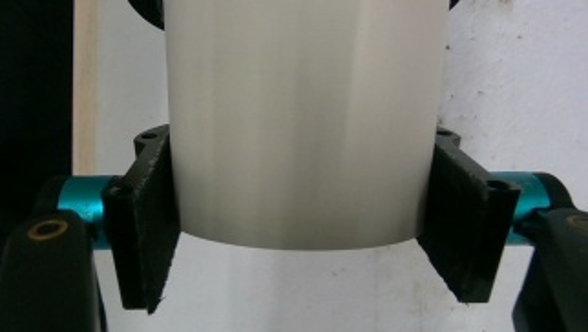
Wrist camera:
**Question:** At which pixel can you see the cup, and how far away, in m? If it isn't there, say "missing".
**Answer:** [304, 92], 0.072 meters

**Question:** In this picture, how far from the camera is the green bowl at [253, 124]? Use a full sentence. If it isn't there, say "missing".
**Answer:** missing

